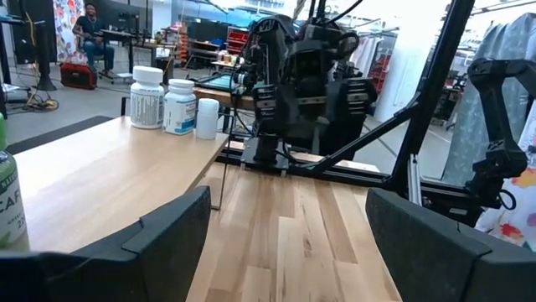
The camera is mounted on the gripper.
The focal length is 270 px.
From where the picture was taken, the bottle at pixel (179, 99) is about 0.421m away.
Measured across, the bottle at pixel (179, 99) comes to 0.047m.
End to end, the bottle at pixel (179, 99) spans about 0.085m.
